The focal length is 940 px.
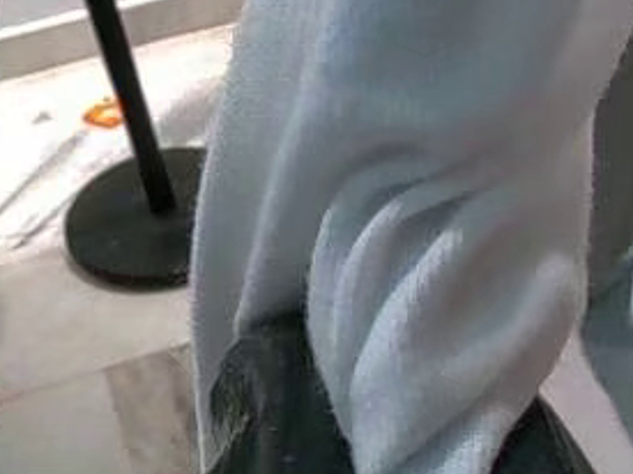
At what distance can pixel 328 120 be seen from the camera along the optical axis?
69mm

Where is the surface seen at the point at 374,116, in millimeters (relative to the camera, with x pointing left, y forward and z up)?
(-4, 67, 8)

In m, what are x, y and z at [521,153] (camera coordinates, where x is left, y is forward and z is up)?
(-0.014, 0.065, 0.006)

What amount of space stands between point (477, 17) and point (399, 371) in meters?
0.024

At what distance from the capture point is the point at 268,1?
0.289 ft

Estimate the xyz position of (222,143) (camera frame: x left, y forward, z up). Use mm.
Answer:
(10, 99, 10)

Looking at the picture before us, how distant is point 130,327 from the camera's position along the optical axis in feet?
3.953

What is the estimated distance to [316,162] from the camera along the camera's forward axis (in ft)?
0.234

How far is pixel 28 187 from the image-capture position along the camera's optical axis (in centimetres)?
144.5

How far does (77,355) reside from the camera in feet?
3.875

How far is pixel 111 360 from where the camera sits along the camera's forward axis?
1.168m

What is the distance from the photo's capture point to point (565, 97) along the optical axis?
0.213 ft

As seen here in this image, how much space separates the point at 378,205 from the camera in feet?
0.224
